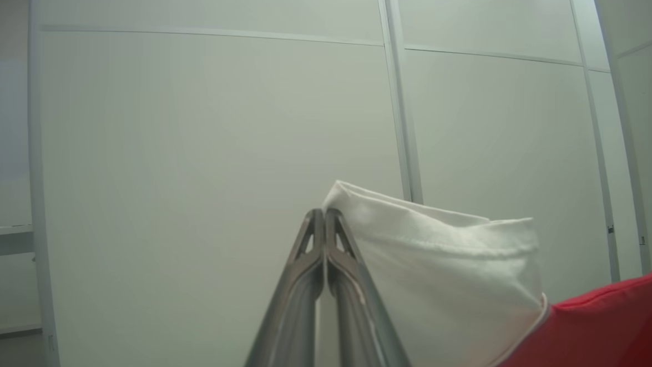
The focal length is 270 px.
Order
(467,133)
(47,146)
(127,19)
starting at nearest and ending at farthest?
1. (47,146)
2. (127,19)
3. (467,133)

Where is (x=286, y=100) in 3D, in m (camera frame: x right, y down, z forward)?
(-0.112, -0.232, 0.778)

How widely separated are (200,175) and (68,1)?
53.0 centimetres

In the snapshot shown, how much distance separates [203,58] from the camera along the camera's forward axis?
73.0cm

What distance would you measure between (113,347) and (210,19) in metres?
0.84

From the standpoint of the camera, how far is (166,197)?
66.6cm

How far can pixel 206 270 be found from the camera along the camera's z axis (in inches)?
26.37

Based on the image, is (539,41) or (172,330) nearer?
(172,330)

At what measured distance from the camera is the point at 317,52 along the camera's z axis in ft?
2.69

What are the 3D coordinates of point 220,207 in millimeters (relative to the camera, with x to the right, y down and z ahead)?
(-272, 61, 698)

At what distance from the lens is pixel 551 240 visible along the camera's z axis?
1002 mm

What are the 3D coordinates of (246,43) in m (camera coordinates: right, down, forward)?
(-0.221, -0.386, 0.765)

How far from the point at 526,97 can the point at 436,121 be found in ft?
1.39

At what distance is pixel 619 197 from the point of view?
108.9cm

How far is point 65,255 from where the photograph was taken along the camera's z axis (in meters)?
0.59

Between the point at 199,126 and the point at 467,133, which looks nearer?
the point at 199,126

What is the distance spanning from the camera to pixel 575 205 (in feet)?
3.47

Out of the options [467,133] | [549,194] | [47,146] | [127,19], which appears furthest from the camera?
[549,194]

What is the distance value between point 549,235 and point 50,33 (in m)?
1.65

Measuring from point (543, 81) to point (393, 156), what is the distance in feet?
2.40

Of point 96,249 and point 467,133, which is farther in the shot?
point 467,133

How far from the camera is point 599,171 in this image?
1120 millimetres

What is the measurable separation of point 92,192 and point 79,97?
22.8cm
